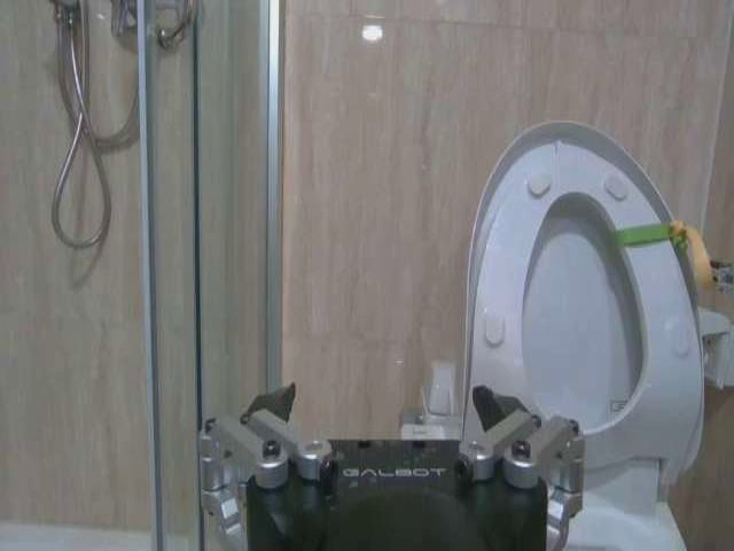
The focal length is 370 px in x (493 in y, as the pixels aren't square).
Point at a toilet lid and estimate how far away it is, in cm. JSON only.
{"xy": [582, 326], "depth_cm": 67.7}
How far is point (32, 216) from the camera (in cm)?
96.4
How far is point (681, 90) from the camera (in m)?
0.900
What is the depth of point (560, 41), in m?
0.893
